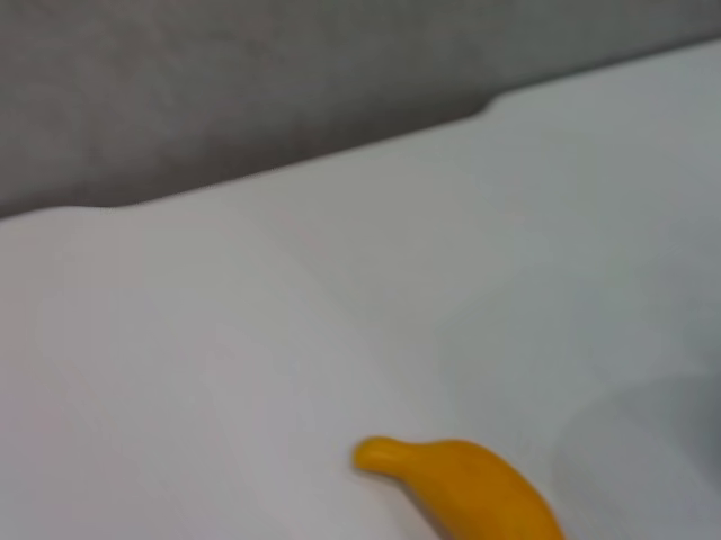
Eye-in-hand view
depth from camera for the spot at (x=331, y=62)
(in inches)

18.1 in.

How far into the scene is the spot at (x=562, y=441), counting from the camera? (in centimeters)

It's 32.5 cm away.

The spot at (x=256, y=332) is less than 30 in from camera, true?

Yes

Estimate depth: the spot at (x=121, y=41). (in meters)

0.388 m.

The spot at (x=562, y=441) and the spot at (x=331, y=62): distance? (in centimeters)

28.1 cm or so.

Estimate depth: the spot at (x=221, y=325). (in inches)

14.4 in.

